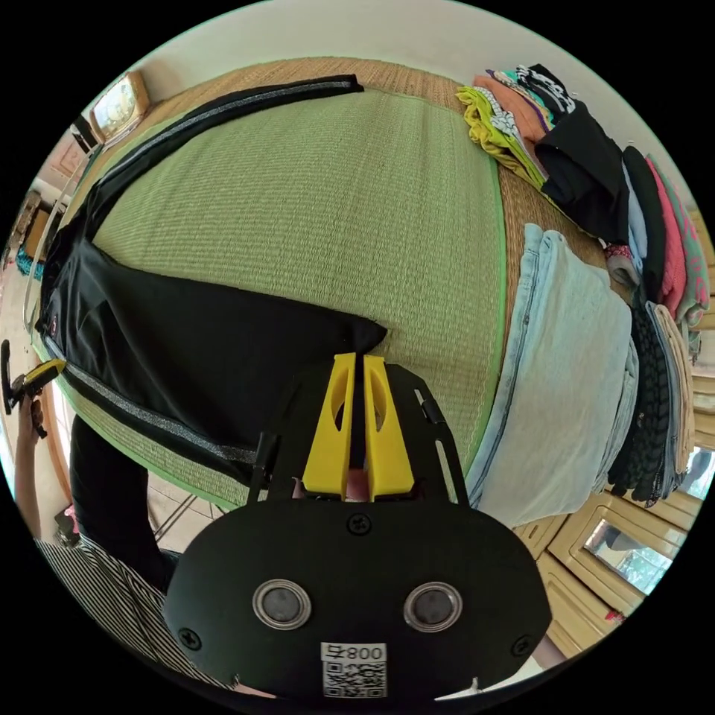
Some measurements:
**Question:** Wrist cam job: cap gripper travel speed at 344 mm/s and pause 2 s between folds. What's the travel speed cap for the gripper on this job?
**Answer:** 344 mm/s

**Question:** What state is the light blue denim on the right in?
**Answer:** Folded

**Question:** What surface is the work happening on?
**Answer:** It's on a green woven mat with a tan woven mat under it.

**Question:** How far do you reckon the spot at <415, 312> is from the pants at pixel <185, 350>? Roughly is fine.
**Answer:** About 20 cm.

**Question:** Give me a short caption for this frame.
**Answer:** Folding laundry with a yellow-tipped gripper

